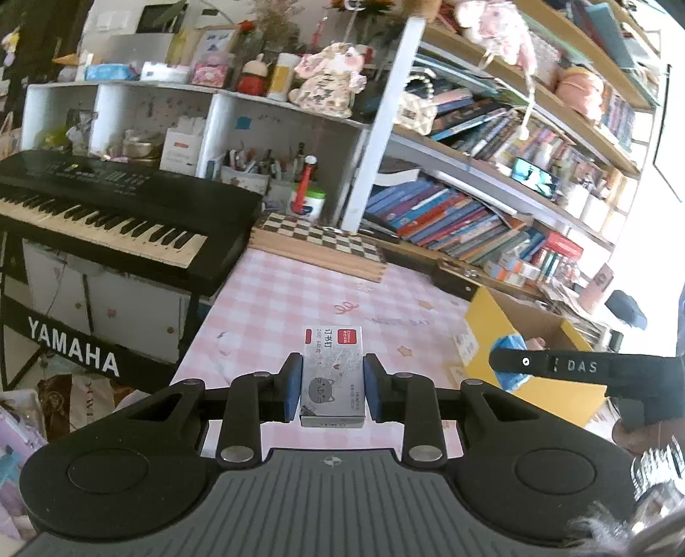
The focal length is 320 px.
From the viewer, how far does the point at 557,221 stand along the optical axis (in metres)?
1.06

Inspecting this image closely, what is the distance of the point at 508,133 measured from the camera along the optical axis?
740 mm

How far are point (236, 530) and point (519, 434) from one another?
6.4 centimetres

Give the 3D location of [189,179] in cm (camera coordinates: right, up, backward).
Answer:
(-34.9, 26.1, -71.0)

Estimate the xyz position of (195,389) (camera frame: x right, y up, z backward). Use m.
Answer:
(-0.041, -0.032, -0.088)

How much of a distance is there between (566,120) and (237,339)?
1.06m

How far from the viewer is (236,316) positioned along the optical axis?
43.8cm

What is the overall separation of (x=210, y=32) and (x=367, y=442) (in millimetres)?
1125

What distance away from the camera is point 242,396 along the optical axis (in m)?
0.09

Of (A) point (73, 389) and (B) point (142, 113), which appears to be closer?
(A) point (73, 389)

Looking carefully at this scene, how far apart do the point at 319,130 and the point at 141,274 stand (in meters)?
0.70

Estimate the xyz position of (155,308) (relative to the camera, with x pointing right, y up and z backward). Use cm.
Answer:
(-57.9, -7.7, -94.8)

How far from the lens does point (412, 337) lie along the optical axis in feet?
1.74

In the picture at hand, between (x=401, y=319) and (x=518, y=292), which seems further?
(x=518, y=292)

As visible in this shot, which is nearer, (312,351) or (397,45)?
(312,351)

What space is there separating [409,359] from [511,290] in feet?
2.02

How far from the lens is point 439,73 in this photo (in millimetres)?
629

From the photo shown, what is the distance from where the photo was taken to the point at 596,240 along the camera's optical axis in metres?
0.84

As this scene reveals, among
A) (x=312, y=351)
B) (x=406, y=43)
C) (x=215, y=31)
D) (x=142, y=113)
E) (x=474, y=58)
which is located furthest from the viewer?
(x=142, y=113)

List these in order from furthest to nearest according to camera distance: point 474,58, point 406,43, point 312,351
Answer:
1. point 474,58
2. point 406,43
3. point 312,351

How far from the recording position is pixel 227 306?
1.473 feet

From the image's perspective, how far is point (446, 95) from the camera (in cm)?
67.2

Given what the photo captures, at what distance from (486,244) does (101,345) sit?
116.4 cm
